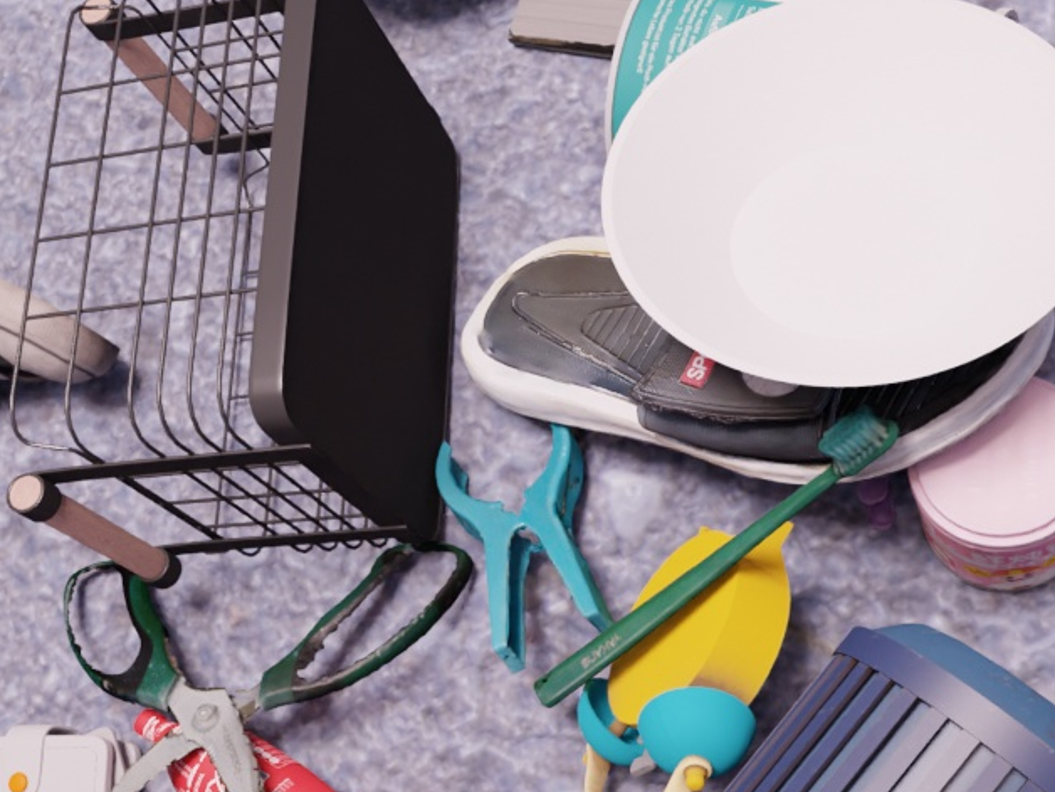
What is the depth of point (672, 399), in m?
0.580
